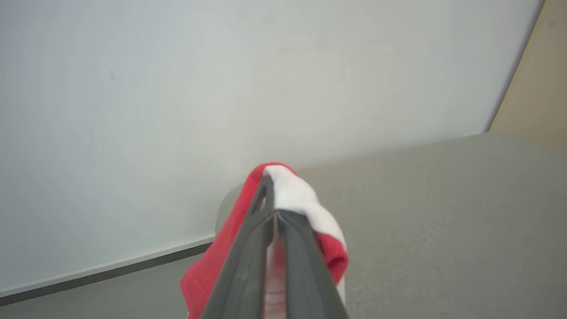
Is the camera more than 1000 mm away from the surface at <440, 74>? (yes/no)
no
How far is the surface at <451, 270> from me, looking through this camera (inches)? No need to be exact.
roughly 11 in
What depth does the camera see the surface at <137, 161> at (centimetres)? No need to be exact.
roughly 56 cm
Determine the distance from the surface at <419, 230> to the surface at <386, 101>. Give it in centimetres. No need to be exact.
roughly 49 cm
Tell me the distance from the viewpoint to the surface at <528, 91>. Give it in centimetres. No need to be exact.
roughly 66 cm
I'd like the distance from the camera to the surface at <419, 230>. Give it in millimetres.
roughly 343 mm
